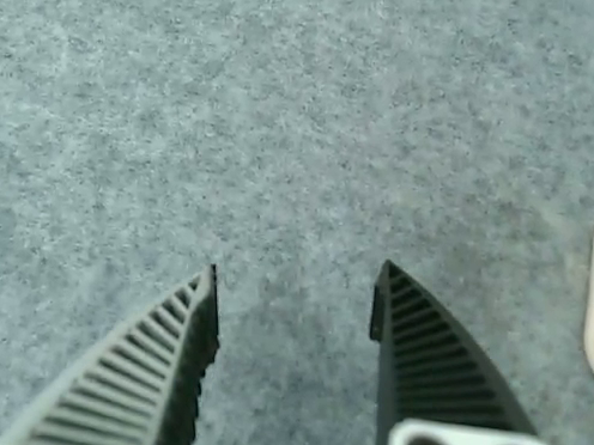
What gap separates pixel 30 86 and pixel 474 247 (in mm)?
170

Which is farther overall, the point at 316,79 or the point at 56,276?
the point at 316,79

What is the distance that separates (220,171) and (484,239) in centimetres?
9.7

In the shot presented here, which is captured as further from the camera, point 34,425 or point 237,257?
point 237,257

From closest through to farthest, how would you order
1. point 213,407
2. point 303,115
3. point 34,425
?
point 34,425
point 213,407
point 303,115

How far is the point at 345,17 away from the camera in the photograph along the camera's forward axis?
0.219 metres

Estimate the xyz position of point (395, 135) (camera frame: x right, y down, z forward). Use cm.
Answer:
(3.7, -3.3, 20.5)

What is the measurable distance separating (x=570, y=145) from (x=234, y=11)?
5.55 inches

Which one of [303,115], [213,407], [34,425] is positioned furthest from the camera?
[303,115]

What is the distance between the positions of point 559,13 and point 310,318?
0.540 feet

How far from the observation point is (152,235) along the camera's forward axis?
181 mm

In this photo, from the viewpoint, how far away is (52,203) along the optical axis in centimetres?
18.1

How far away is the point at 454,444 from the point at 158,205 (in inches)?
5.29

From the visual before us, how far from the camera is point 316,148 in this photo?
0.199m

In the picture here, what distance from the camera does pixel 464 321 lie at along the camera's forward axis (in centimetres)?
18.5

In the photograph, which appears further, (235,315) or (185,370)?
(235,315)

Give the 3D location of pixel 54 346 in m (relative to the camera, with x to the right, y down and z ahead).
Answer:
(-0.075, 0.039, 0.167)

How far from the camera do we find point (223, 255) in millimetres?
182

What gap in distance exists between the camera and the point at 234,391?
0.558ft

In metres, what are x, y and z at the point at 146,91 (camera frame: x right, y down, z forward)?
(-0.056, -0.049, 0.197)

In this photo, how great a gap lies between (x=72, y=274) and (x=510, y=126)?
170 millimetres

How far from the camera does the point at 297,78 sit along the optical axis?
0.682ft

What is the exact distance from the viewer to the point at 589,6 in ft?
0.754
